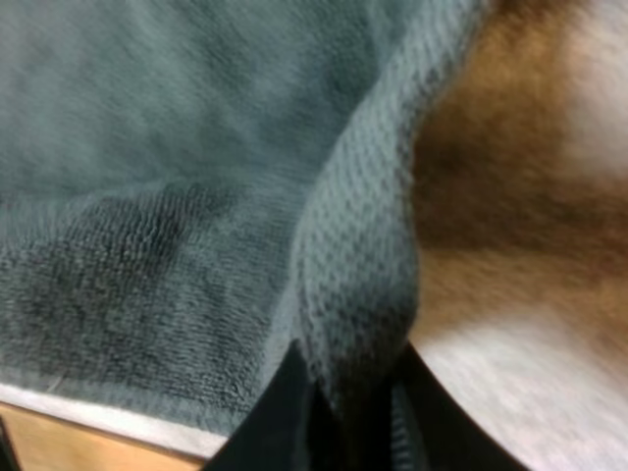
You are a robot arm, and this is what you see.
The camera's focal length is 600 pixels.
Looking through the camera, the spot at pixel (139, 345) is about 29.1 centimeters away.
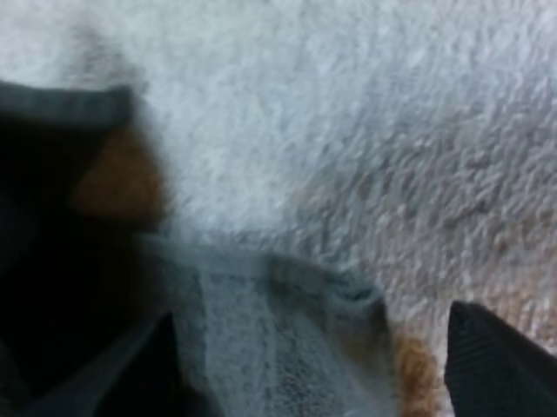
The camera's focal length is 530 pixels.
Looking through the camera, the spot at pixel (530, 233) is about 15.2 centimeters away.
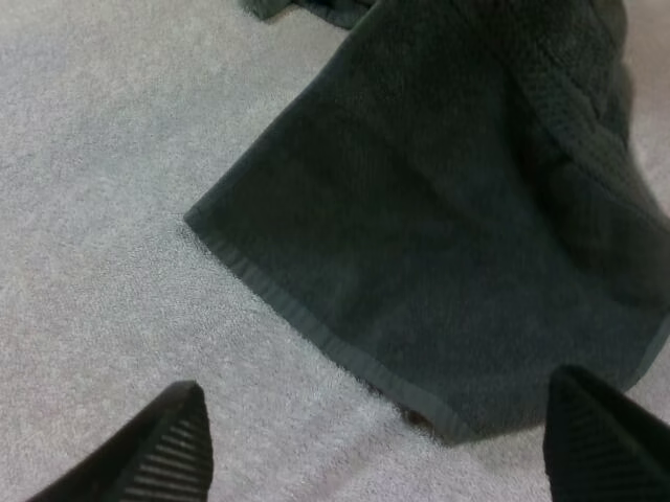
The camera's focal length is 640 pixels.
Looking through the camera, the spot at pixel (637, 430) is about 8.0 centimeters away.
